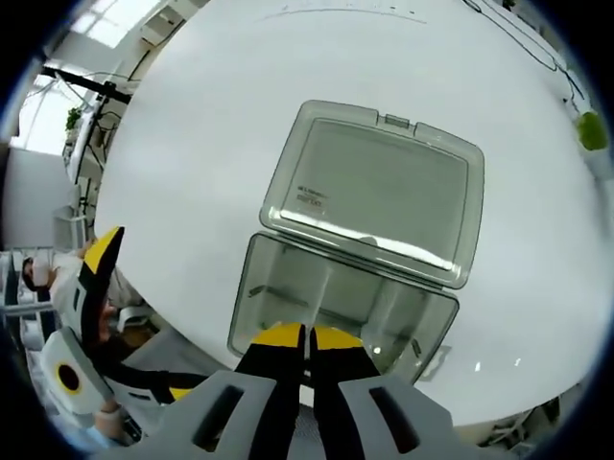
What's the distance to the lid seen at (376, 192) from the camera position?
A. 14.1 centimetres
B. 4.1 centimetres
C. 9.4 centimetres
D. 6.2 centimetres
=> A
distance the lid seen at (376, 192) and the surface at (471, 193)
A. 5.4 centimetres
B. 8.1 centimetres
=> B
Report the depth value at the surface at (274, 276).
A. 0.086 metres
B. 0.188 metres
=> B
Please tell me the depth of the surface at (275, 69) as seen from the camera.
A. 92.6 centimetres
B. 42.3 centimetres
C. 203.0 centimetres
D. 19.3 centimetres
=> D
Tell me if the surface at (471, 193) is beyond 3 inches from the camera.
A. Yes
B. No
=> A
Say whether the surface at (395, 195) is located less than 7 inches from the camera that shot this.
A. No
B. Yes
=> B
